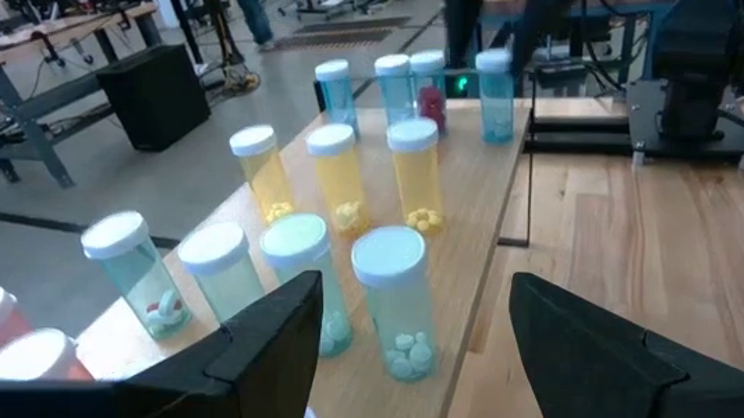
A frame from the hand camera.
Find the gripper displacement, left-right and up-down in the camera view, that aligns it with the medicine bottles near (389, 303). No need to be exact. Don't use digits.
Left: one centimetre; down: three centimetres
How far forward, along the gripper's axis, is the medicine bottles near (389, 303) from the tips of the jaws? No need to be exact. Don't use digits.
Four centimetres
